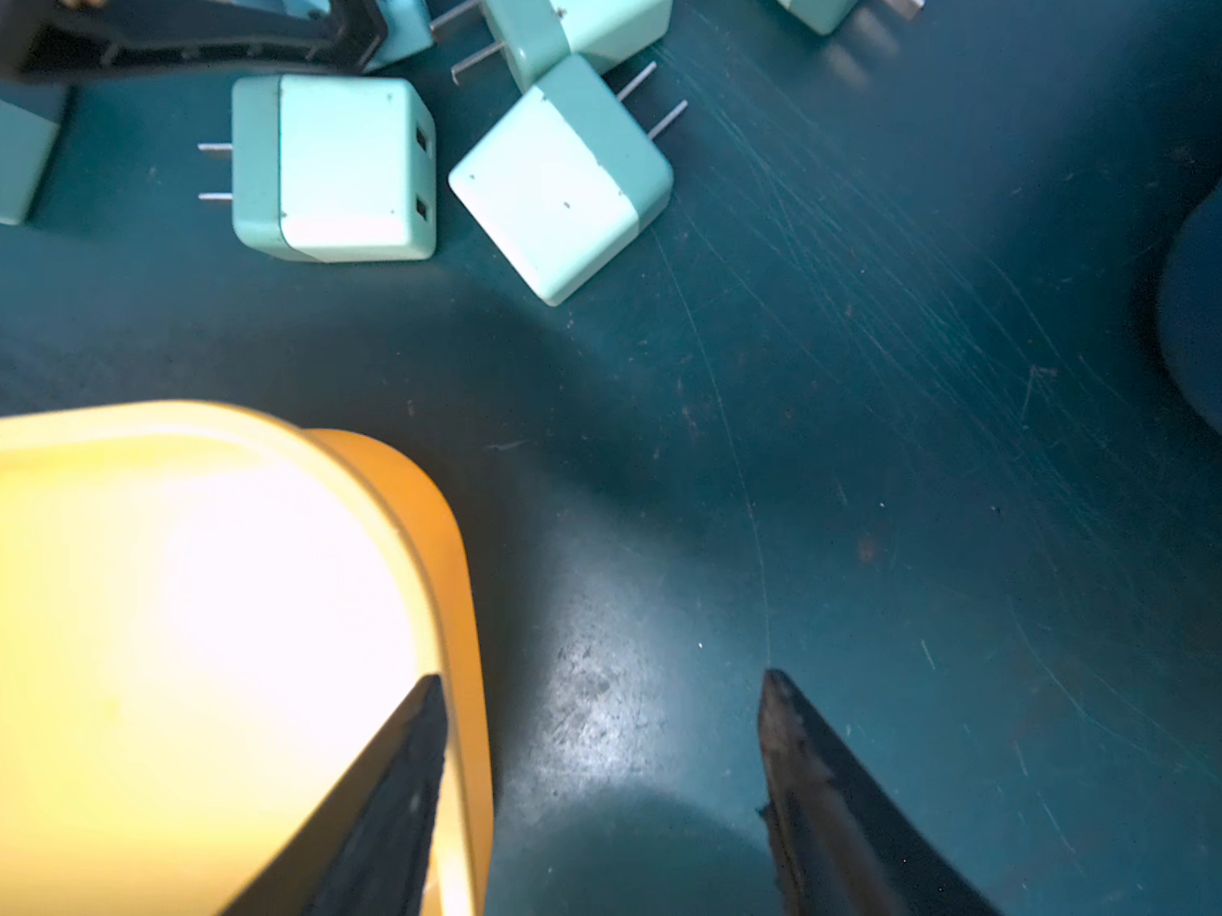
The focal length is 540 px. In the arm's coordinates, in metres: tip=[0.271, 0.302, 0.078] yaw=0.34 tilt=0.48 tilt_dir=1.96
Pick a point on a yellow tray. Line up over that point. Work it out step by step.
Yellow tray: at (140, 603)
Spot straight below the gripper: (600, 597)
Gap right in the picture ≈ -0.139 m
Gap up in the picture ≈ -0.004 m
Picture right, in the arm's axes = (cos(yaw), sin(yaw)) = (cos(0.34), sin(0.34)) = (0.943, 0.333)
Picture up, in the arm's axes = (-sin(yaw), cos(yaw)) = (-0.333, 0.943)
Move = gap right × picture right + gap up × picture up = -0.139 × (0.943, 0.333) + (-0.004) × (-0.333, 0.943) = (-0.130, -0.050) m
Target = tip + move = (0.271, 0.302) + (-0.130, -0.050) = (0.141, 0.252) m
Distance to move = √((-0.130)² + (-0.050)²) = 0.139 m
Already lined up (within 0.02 m)? 0.139 ≥ 0.02, so no
